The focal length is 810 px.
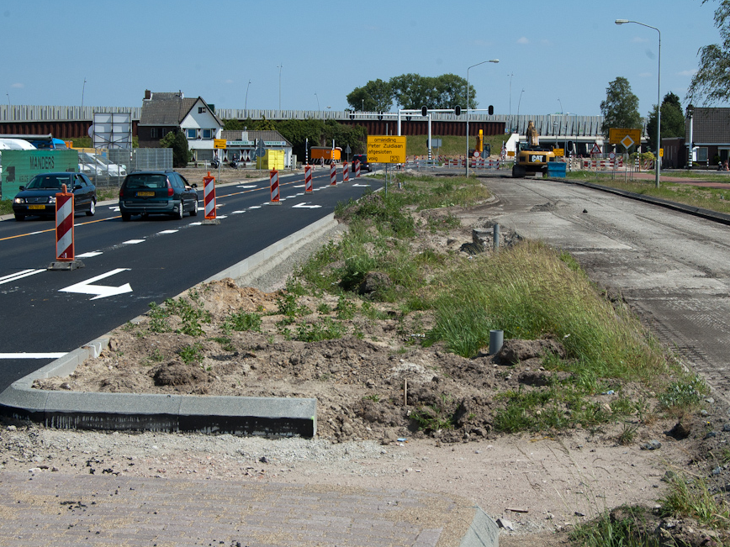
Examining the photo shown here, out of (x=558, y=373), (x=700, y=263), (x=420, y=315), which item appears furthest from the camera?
(x=700, y=263)

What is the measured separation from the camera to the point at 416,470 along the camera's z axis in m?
5.61

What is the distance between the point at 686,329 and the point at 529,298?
2.34m

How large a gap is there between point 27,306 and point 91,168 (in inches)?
1456

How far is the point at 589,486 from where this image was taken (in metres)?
5.27

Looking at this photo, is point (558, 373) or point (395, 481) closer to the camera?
point (395, 481)

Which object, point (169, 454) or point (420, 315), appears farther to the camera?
point (420, 315)

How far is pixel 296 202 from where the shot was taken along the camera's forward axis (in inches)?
1479

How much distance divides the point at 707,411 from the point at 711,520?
235cm

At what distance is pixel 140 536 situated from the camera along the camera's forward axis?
4.39 meters

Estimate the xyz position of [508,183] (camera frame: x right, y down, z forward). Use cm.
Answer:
(956, -600, 5391)

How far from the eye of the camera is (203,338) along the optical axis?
9.09 m

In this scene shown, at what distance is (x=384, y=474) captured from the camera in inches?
218

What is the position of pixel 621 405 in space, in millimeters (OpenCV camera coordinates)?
(2124, 1092, 6662)

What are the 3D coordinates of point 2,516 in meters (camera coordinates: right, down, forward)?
(-2.06, 1.38, 4.70)

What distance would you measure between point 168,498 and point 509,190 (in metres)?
42.3

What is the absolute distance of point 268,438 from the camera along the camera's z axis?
246 inches

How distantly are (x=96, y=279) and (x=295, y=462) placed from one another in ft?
32.3

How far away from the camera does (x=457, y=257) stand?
1699 cm

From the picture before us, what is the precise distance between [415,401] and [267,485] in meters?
2.08

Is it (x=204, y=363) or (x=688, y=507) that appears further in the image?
(x=204, y=363)

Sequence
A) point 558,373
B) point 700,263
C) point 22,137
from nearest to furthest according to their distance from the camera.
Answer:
point 558,373, point 700,263, point 22,137

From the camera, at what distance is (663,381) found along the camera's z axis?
7404mm
